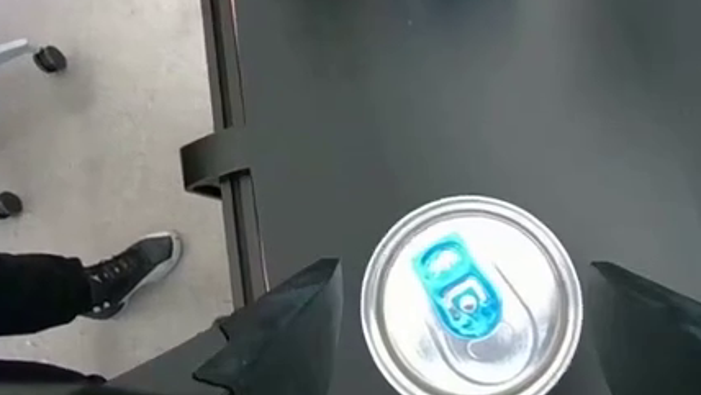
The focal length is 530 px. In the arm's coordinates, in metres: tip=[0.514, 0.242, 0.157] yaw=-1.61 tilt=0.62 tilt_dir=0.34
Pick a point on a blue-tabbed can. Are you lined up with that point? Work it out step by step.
Blue-tabbed can: pixel (469, 307)
Where the gripper would land if lowered vertically: (480, 281)
Gap right in the picture ≈ -0.003 m
Gap up in the picture ≈ -0.006 m
Picture right, in the arm's axes = (cos(yaw), sin(yaw)) = (cos(-1.61), sin(-1.61)) = (-0.039, -0.999)
Picture up, in the arm's axes = (-sin(yaw), cos(yaw)) = (0.999, -0.039)
Move = gap right × picture right + gap up × picture up = -0.003 × (-0.039, -0.999) + (-0.006) × (0.999, -0.039) = (-0.006, 0.003) m
New position = tip + move = (0.514, 0.242) + (-0.006, 0.003) = (0.508, 0.245) m
Distance to move = √((-0.006)² + 0.003²) = 0.007 m
Lined up (within 0.02 m)? 0.007 < 0.02, so yes
